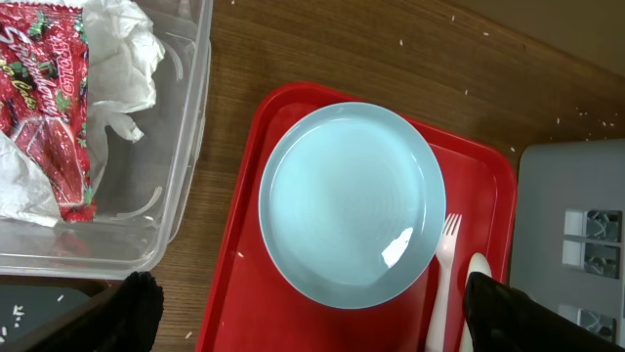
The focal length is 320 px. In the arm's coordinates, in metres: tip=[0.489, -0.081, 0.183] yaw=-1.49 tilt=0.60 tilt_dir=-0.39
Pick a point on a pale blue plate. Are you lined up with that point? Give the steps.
Pale blue plate: at (353, 195)
Where the gripper would land if lowered vertically: (247, 229)
Gap right in the image ≈ 0.099 m
Gap up in the image ≈ 0.032 m
Image right, in the arm's axes = (cos(yaw), sin(yaw)) = (cos(-1.49), sin(-1.49)) = (0.081, -0.997)
Image up, in the arm's axes = (-sin(yaw), cos(yaw)) = (0.997, 0.081)
Move = gap right × image right + gap up × image up = 0.099 × (0.081, -0.997) + 0.032 × (0.997, 0.081) = (0.040, -0.096) m
New position = tip + move = (0.489, -0.081) + (0.040, -0.096) = (0.529, -0.177) m
Length of the move = √(0.040² + (-0.096)²) = 0.104 m
Lined up (within 0.02 m)? 0.104 ≥ 0.02, so no
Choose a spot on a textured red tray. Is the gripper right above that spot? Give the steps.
Textured red tray: at (261, 318)
Where the gripper would land if lowered vertically: (247, 229)
Gap right in the image ≈ 0.014 m
Gap up in the image ≈ -0.076 m
Image right, in the arm's axes = (cos(yaw), sin(yaw)) = (cos(-1.49), sin(-1.49)) = (0.081, -0.997)
Image up, in the arm's axes = (-sin(yaw), cos(yaw)) = (0.997, 0.081)
Move = gap right × image right + gap up × image up = 0.014 × (0.081, -0.997) + (-0.076) × (0.997, 0.081) = (-0.075, -0.020) m
New position = tip + move = (0.489, -0.081) + (-0.075, -0.020) = (0.414, -0.101) m
Length of the move = √((-0.075)² + (-0.020)²) = 0.078 m
Lined up (within 0.02 m)? 0.078 ≥ 0.02, so no
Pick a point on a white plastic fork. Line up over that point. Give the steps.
White plastic fork: at (445, 249)
Where the gripper would land if lowered vertically: (247, 229)
Gap right in the image ≈ 0.203 m
Gap up in the image ≈ -0.024 m
Image right, in the arm's axes = (cos(yaw), sin(yaw)) = (cos(-1.49), sin(-1.49)) = (0.081, -0.997)
Image up, in the arm's axes = (-sin(yaw), cos(yaw)) = (0.997, 0.081)
Move = gap right × image right + gap up × image up = 0.203 × (0.081, -0.997) + (-0.024) × (0.997, 0.081) = (-0.007, -0.204) m
New position = tip + move = (0.489, -0.081) + (-0.007, -0.204) = (0.482, -0.285) m
Length of the move = √((-0.007)² + (-0.204)²) = 0.204 m
Lined up already (within 0.02 m)? 0.204 ≥ 0.02, so no
